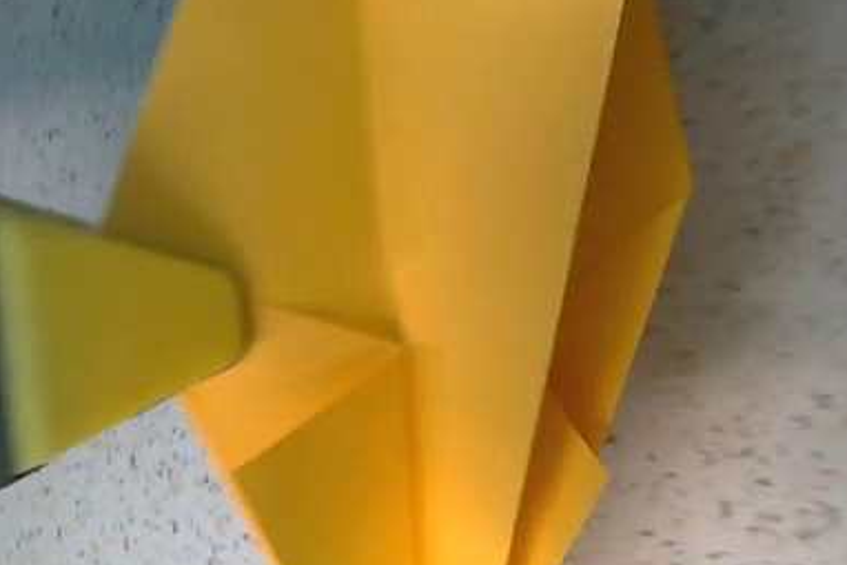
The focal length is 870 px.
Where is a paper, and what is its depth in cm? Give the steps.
Location: (386, 129)
Opposite edges: (120, 184), (638, 331)
Span in the image = sqrt((638 - 120)^2 + (331 - 184)^2) = 538 px
Real span ≈ 8.8 cm
Depth = focal length * real span / span in the image = 870 * 8.8 / 538 = 14.2 cm
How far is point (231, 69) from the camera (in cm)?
13.7
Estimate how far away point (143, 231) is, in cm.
13.9
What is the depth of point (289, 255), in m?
0.142
